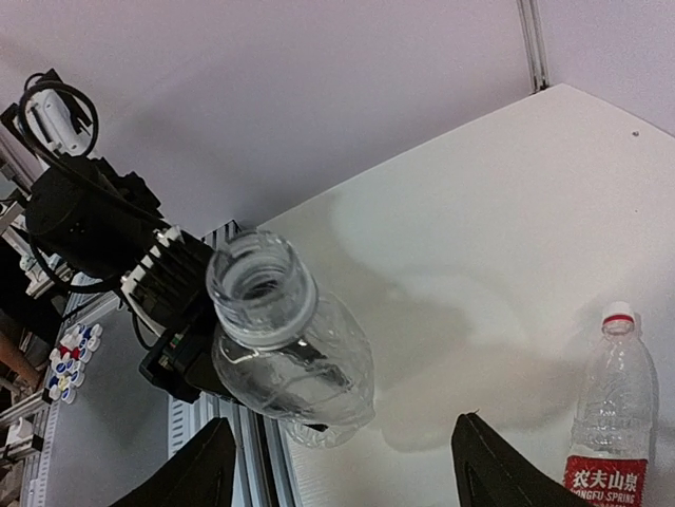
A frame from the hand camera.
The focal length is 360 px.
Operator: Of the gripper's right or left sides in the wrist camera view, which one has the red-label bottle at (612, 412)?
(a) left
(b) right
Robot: (b) right
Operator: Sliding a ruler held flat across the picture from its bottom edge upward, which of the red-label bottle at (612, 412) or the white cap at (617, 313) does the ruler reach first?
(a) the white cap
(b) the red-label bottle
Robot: (b) the red-label bottle
